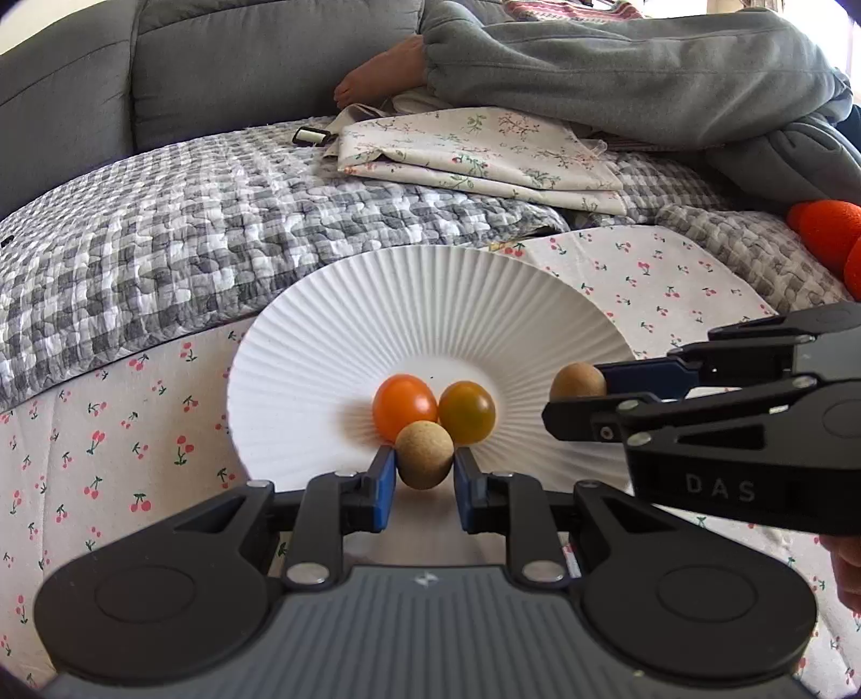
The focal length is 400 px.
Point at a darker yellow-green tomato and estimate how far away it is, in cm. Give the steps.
Pixel: (466, 411)
Edge pixels: (448, 386), (485, 437)
Apparent size = sqrt((485 - 448)^2 + (437 - 386)^2) = 63 px
Actual size ≈ 3.1 cm
Distance = focal length * actual size / apparent size = 400 * 3.1 / 63 = 19.7 cm
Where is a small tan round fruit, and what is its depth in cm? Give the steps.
Pixel: (424, 455)
Edge pixels: (419, 420), (431, 489)
Apparent size = sqrt((431 - 419)^2 + (489 - 420)^2) = 70 px
Actual size ≈ 2.6 cm
Distance = focal length * actual size / apparent size = 400 * 2.6 / 70 = 14.9 cm
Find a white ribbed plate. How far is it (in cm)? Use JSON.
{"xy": [431, 301], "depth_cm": 25.9}
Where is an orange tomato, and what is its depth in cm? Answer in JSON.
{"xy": [403, 404], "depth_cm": 19.2}
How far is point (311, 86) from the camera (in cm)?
56.9
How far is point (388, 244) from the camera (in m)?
0.30
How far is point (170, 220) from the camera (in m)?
0.27
